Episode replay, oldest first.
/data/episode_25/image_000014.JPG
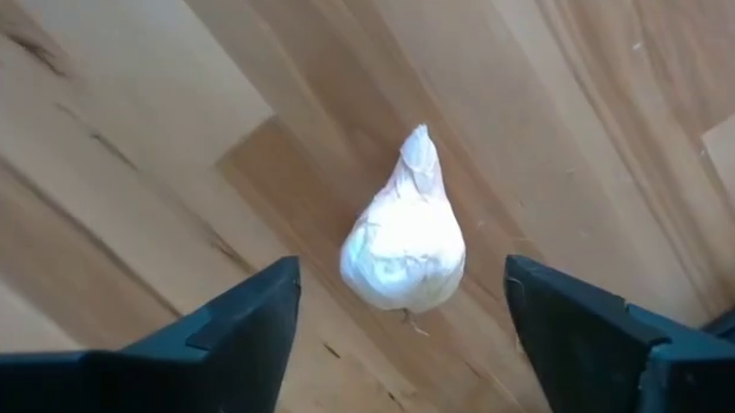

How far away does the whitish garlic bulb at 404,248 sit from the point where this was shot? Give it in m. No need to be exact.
0.12
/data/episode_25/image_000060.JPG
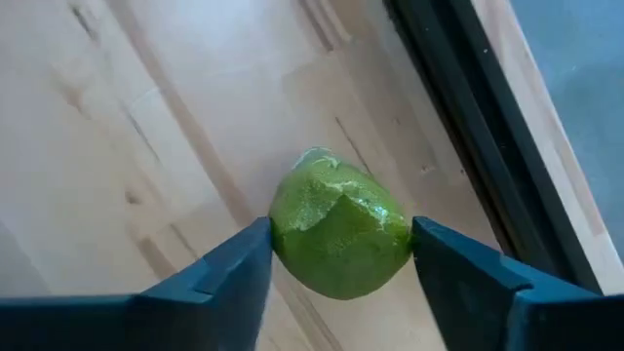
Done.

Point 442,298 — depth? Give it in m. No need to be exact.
0.08
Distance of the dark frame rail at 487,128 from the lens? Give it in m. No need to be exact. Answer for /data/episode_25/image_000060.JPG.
0.11
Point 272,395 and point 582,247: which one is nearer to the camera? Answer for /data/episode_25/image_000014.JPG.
point 272,395
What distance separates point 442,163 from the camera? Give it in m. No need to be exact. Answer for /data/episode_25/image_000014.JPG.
0.15
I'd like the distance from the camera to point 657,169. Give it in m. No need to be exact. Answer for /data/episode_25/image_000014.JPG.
0.16
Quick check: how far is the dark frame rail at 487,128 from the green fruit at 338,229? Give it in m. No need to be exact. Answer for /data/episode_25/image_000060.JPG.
0.07
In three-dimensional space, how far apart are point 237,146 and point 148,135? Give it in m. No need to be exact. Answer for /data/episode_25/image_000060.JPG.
0.04
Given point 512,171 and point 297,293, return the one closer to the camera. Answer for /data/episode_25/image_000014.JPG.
point 297,293
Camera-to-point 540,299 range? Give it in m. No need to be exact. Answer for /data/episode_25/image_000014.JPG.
0.09
